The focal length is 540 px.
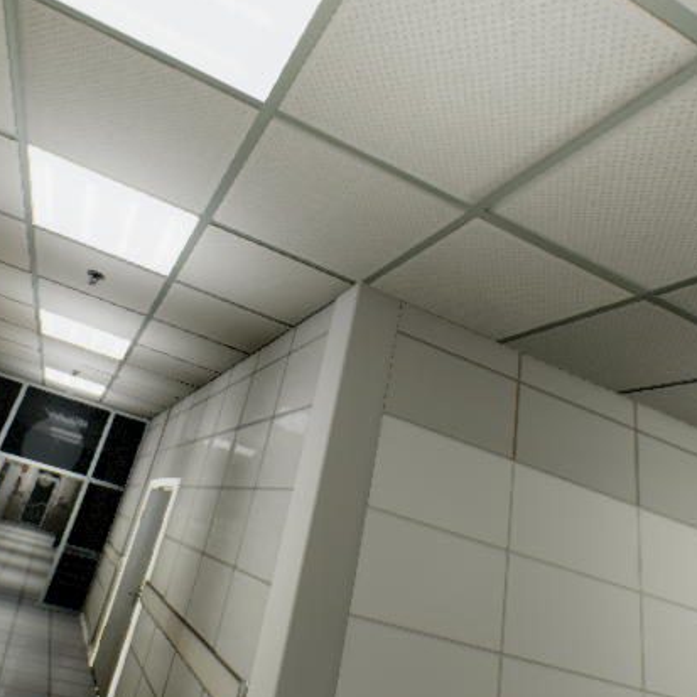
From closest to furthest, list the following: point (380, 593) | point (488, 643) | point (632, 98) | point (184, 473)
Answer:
point (632, 98) → point (380, 593) → point (488, 643) → point (184, 473)

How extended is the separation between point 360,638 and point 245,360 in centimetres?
287

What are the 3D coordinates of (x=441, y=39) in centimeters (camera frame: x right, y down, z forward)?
(28, -95, 162)

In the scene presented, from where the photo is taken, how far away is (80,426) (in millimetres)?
9395

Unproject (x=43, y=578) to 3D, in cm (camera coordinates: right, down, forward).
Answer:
(-649, 481, 1122)

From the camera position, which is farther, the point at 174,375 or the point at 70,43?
the point at 174,375

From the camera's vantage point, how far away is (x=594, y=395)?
3.96m

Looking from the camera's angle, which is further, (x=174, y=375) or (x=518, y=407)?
(x=174, y=375)

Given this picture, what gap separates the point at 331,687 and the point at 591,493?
202 cm

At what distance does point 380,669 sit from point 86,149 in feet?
9.47

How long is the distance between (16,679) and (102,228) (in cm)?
493

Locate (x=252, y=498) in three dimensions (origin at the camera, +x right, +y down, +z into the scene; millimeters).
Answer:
(-663, 980, 3665)

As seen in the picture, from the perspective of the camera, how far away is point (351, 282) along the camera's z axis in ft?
10.7

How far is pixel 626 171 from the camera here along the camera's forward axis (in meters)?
2.04

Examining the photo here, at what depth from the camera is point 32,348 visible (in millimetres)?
6669

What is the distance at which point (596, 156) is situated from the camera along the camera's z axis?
1.99 m

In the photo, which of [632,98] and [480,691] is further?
[480,691]

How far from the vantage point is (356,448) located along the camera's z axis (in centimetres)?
297

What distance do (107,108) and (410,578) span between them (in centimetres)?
271

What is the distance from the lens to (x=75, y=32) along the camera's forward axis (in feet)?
5.80

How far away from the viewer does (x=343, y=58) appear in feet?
5.67

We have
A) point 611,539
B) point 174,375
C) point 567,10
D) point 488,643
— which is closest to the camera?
point 567,10

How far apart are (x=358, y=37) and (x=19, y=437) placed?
9581mm
